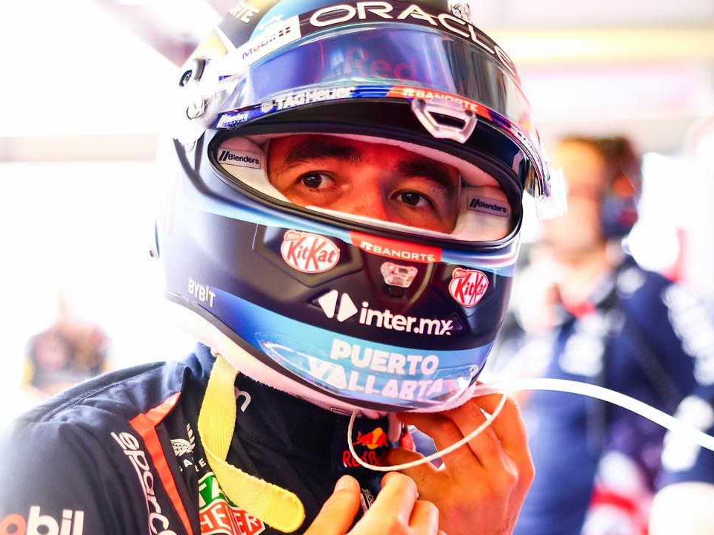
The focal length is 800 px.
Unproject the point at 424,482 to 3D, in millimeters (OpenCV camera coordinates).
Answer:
(88, 283, 1058)

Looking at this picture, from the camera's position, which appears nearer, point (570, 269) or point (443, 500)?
point (443, 500)

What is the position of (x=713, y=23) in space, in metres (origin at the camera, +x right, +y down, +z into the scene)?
(2.12, -1.45, 4.79)

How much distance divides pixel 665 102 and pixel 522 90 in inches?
226

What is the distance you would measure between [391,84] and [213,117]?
0.76 ft

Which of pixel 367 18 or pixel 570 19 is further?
pixel 570 19

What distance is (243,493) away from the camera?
904mm

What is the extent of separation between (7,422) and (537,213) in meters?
0.82

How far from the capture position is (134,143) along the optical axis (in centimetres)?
635

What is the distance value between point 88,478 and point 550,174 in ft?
2.54

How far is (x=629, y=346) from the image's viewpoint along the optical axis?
9.39ft

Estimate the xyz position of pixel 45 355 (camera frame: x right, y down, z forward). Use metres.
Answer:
(-1.92, 0.54, 4.94)

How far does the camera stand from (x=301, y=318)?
952 mm

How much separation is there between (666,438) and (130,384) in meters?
2.22

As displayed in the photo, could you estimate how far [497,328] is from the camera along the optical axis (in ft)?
3.59

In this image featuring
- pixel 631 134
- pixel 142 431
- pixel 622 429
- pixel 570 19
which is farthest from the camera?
pixel 631 134

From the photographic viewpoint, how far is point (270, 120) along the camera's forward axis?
1018 mm

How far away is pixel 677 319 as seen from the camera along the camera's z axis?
286 centimetres

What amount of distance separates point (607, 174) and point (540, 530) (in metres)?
1.32

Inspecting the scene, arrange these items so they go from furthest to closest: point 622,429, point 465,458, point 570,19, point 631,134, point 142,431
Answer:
1. point 631,134
2. point 570,19
3. point 622,429
4. point 465,458
5. point 142,431

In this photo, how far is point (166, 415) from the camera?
0.94 meters

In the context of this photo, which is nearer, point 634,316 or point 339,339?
point 339,339

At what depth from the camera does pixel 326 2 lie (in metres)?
1.07
